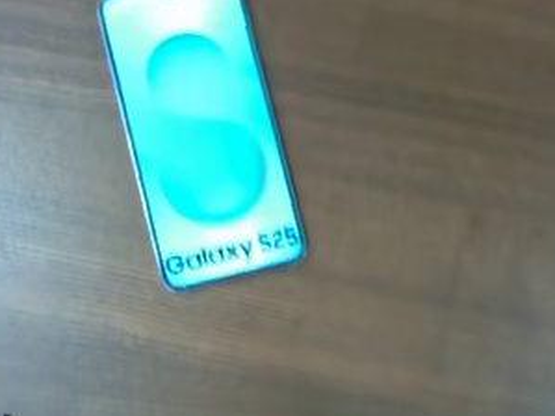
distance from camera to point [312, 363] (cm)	29.2
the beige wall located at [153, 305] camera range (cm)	not in the image
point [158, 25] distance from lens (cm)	29.8
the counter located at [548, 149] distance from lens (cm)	32.0
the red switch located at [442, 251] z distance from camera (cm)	no red switch in view
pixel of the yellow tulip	no yellow tulip in view
